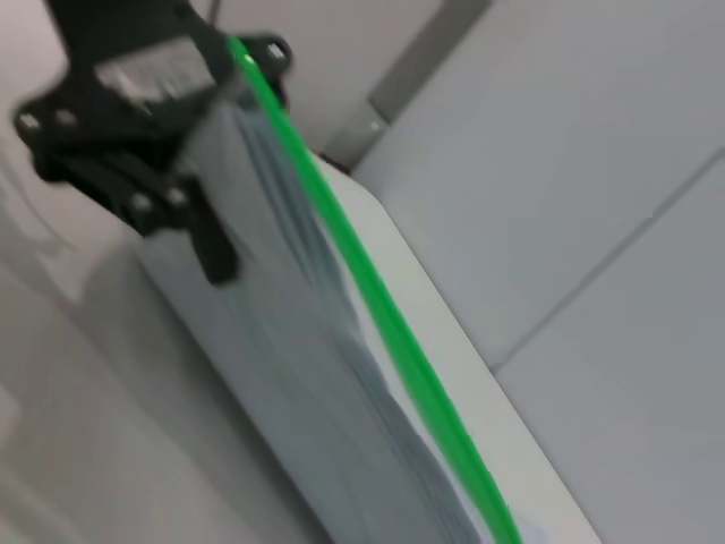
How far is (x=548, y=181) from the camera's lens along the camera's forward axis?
1.945ft

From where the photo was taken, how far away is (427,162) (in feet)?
2.348

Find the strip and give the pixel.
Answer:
(374, 295)

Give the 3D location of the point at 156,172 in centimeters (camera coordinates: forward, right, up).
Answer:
(19.1, -5.9, 2.8)

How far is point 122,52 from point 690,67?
0.470 meters

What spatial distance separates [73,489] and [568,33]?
0.579 meters

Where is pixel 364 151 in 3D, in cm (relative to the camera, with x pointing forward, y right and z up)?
(79.2, -0.7, 14.1)

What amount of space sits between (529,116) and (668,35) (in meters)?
0.130

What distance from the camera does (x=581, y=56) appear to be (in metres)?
0.611

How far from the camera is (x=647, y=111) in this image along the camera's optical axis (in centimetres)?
54.4

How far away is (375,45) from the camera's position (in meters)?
0.716

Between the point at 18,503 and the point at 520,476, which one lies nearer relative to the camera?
the point at 18,503

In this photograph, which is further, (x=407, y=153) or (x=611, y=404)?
(x=407, y=153)

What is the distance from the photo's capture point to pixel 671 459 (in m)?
0.459

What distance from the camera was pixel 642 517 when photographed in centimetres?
46.1

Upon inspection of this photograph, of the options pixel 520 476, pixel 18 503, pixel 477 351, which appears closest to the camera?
pixel 18 503

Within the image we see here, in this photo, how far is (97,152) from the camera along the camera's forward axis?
0.188 m

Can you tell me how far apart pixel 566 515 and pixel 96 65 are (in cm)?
40.8
